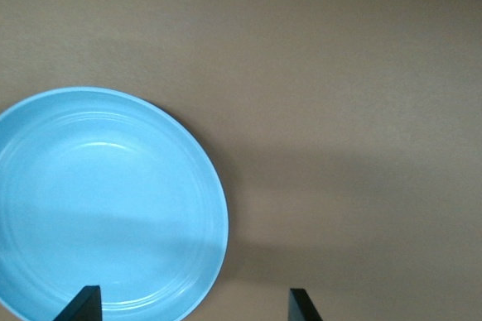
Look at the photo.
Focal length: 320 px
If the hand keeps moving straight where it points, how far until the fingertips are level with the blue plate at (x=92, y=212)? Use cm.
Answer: Roughly 9.3 cm.
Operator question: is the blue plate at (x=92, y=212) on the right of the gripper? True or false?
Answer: False.
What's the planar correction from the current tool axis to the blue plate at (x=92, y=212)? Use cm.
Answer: Left: 8.8 cm, up: 2.3 cm.
